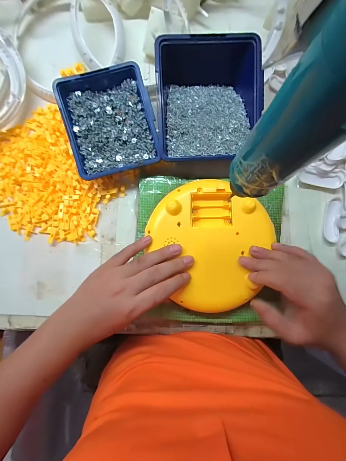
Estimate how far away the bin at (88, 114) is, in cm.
32.3
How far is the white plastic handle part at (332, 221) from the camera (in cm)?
35.1
